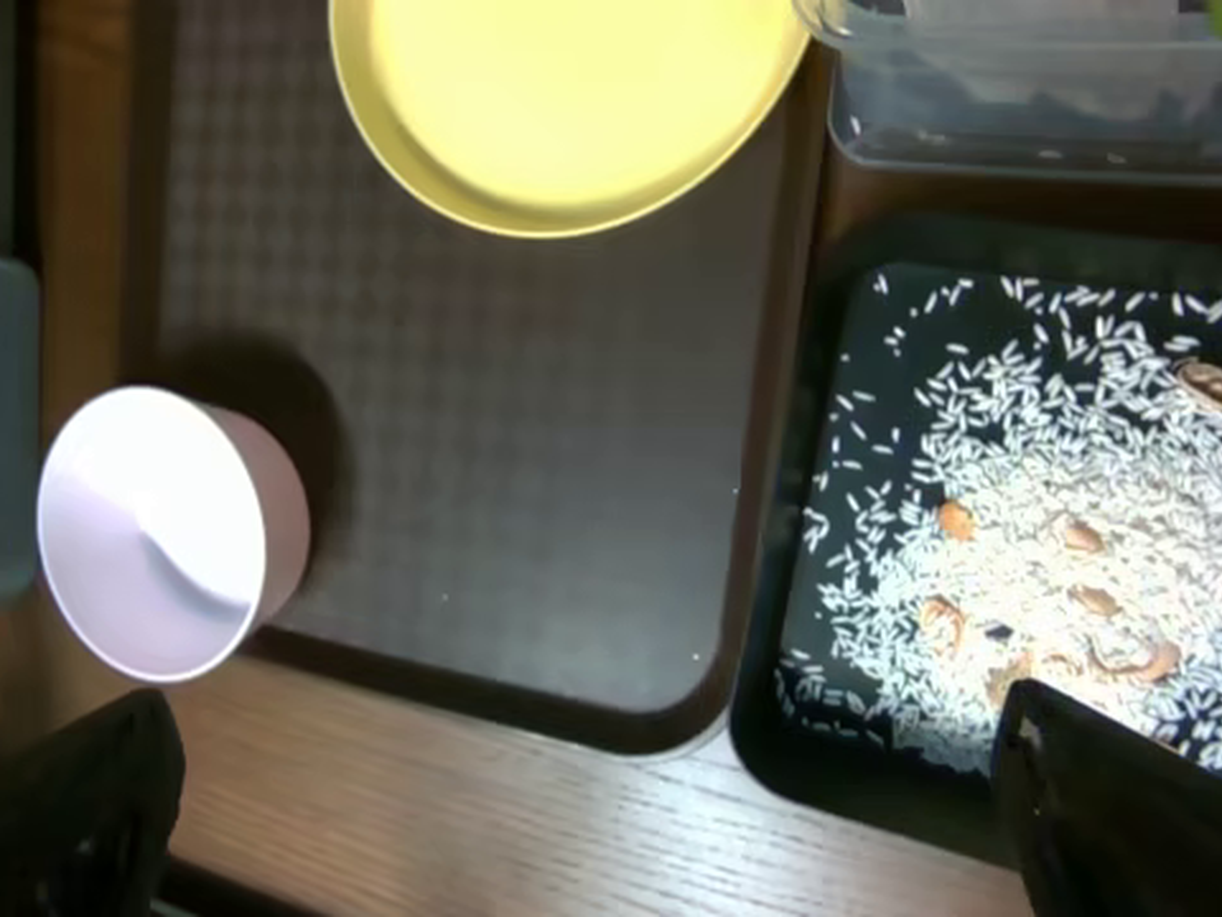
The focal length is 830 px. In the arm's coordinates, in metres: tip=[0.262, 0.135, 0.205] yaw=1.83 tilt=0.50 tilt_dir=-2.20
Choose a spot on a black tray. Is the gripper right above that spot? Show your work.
Black tray: pixel (859, 780)
Where the gripper would land: (763, 530)
Error right in the image ≈ 0.034 m
Error up in the image ≈ -0.085 m
Image right, in the arm's axes = (cos(yaw), sin(yaw)) = (cos(1.83), sin(1.83)) = (-0.256, 0.967)
Image up, in the arm's axes = (-sin(yaw), cos(yaw)) = (-0.967, -0.256)
Move = error right · image right + error up · image up = 0.034 · (-0.256, 0.967) + (-0.085) · (-0.967, -0.256) = (0.073, 0.055) m
Goal = tip + move = (0.262, 0.135) + (0.073, 0.055) = (0.335, 0.190) m
Distance to move = √(0.073² + 0.055²) = 0.091 m
Lined up (within 0.02 m)? 0.091 ≥ 0.02, so no
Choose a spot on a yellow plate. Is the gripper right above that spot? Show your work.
Yellow plate: pixel (553, 110)
Where the gripper would land: (763, 530)
Error right in the image ≈ -0.079 m
Error up in the image ≈ 0.153 m
Image right, in the arm's axes = (cos(yaw), sin(yaw)) = (cos(1.83), sin(1.83)) = (-0.256, 0.967)
Image up, in the arm's axes = (-sin(yaw), cos(yaw)) = (-0.967, -0.256)
Move = error right · image right + error up · image up = -0.079 · (-0.256, 0.967) + 0.153 · (-0.967, -0.256) = (-0.128, -0.116) m
Goal = tip + move = (0.262, 0.135) + (-0.128, -0.116) = (0.134, 0.019) m
Distance to move = √((-0.128)² + (-0.116)²) = 0.173 m
Lined up (within 0.02 m)? 0.173 ≥ 0.02, so no
